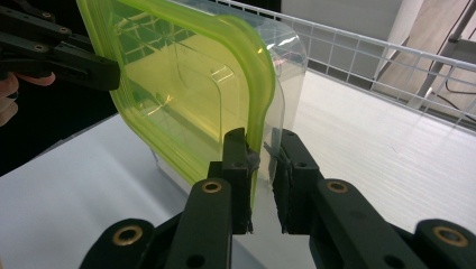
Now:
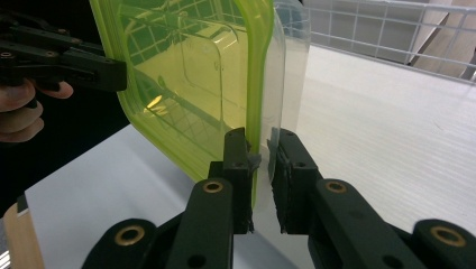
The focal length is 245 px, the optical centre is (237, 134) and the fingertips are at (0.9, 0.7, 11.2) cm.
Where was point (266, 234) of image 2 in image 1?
[250, 242]
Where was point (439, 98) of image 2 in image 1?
[397, 124]
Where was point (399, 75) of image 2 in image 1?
[365, 100]
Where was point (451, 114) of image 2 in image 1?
[405, 140]
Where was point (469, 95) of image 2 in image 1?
[419, 124]
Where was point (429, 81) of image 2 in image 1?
[389, 108]
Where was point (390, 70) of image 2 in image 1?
[358, 95]
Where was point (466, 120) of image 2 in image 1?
[416, 146]
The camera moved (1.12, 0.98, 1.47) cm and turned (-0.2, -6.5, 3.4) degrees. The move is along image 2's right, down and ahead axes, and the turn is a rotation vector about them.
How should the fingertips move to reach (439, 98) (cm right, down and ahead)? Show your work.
Match in image 1: (397, 124)
Lens distortion: small, but there's too little parallax to triangulate reliably
Estimated depth ≈ 19.2 cm
Right of the camera ≈ 16.0 cm
Down from the camera ≈ -2.9 cm
Offset = (right, down, depth) - fingertips = (16.0, -2.9, 19.2) - (0.9, 0.7, 11.2) = (15.1, -3.6, 8.0) cm
Between the fingers? no
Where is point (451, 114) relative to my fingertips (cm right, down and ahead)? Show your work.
Match in image 1: (405, 140)
Lens distortion: small
Without the rotation = (405, 140) rotated by (0.2, 6.5, -3.4) degrees = (450, 128)
Parallax in y = 128 - 114 = 14 px
Pixels from centre = 128 - 134 = -6 px
Depth = (focal length * move down - pixels from centre * move ahead) / parallax = (245 * 0.98 - (-6) * 1.47) / 14 = (240.1 - (-8.82)) / 14 = 248.92 / 14 = 17.8 cm
Right of the camera ≈ 15.7 cm
Down from the camera ≈ -1.4 cm
Offset = (right, down, depth) - fingertips = (15.7, -1.4, 17.8) - (0.9, 0.7, 11.2) = (14.8, -2.1, 6.6) cm
Between the fingers? no
